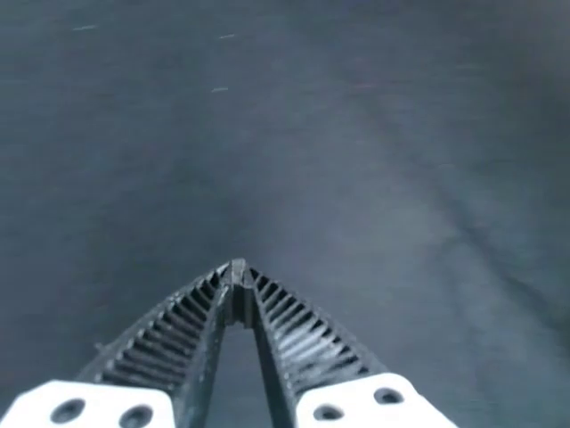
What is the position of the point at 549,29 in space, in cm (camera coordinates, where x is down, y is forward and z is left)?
(-13.4, 29.1, -19.3)

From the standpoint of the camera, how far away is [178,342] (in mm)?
90

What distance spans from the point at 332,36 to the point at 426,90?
0.210 ft

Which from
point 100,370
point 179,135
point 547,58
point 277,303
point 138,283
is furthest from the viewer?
point 547,58

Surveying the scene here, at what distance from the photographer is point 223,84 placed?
20.8 centimetres

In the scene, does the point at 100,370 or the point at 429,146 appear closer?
the point at 100,370

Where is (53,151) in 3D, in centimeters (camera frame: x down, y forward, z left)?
(-2.8, 17.5, 10.0)

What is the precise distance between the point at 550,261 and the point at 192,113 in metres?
0.195

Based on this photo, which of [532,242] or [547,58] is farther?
[547,58]

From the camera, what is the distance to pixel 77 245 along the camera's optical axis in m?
0.161

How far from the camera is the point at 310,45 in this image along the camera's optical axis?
23.2cm

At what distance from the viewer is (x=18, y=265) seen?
0.154 meters

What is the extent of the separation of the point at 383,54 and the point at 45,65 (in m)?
0.182

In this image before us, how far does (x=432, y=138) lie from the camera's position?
0.223 meters

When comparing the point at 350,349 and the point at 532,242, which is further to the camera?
the point at 532,242

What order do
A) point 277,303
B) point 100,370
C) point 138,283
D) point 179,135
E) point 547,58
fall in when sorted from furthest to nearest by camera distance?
point 547,58 > point 179,135 > point 138,283 > point 277,303 > point 100,370

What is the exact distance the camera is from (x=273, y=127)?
20.4cm

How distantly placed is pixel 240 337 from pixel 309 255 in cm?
4.6

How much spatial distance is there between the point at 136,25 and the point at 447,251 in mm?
196

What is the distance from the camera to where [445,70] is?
248 mm

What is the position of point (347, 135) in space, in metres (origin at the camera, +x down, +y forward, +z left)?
(-0.042, 0.211, -0.033)

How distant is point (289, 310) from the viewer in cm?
9.9

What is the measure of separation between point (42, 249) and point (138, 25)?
0.126 m
